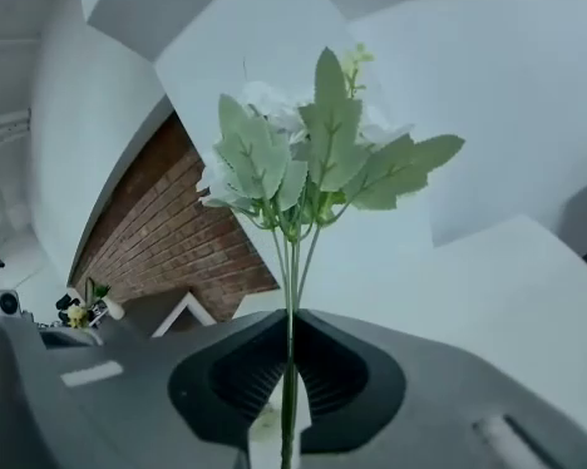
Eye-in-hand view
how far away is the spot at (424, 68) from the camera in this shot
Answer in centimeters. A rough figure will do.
31 cm
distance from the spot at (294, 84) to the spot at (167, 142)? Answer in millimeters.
580 mm
